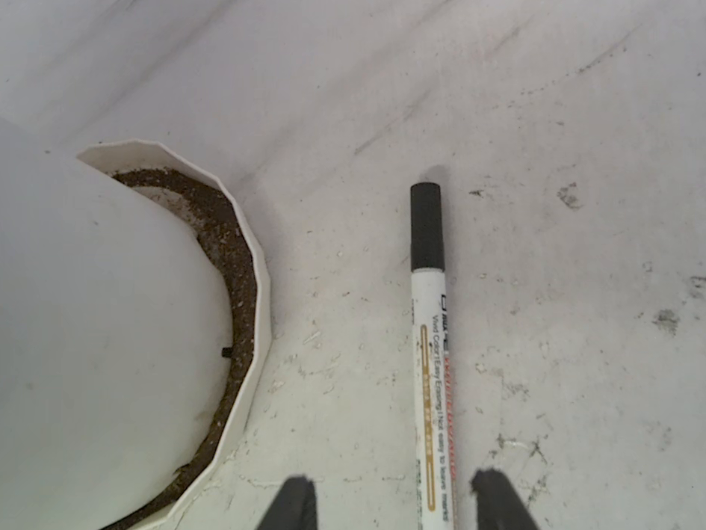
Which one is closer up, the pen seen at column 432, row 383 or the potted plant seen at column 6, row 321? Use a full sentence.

Depth-wise, of the pen seen at column 432, row 383 and the potted plant seen at column 6, row 321, the nearer is the potted plant.

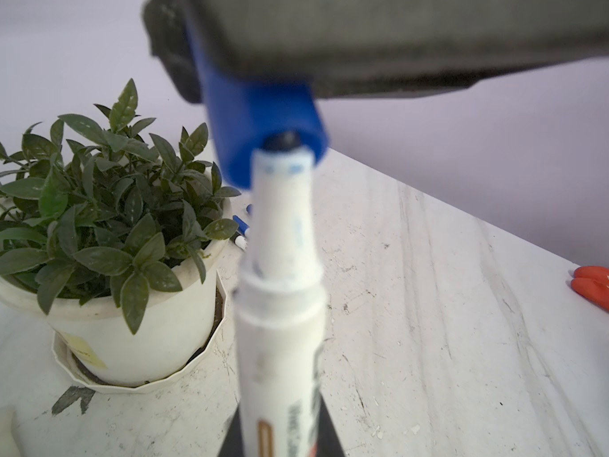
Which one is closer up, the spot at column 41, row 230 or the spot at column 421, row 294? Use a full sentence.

Depth-wise, of the spot at column 41, row 230 and the spot at column 421, row 294, the nearer is the spot at column 41, row 230.

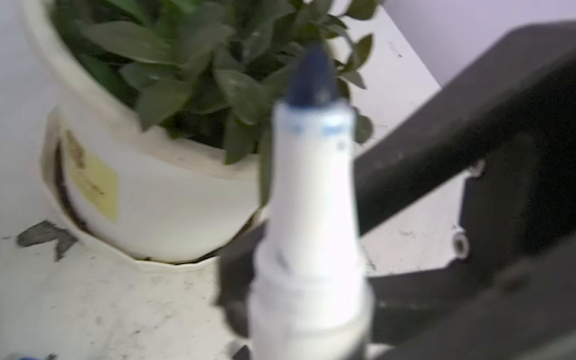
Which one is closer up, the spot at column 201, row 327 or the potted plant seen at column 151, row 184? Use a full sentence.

Depth-wise, of the spot at column 201, row 327 and the potted plant seen at column 151, row 184, the nearer is the potted plant seen at column 151, row 184.

